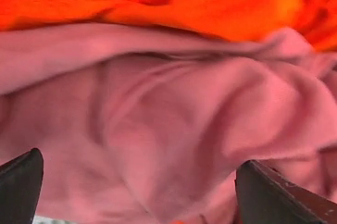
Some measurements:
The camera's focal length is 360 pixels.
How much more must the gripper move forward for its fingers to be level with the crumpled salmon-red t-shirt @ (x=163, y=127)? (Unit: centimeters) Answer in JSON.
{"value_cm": 0.9}
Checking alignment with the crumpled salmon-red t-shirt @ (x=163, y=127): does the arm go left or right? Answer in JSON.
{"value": "right"}
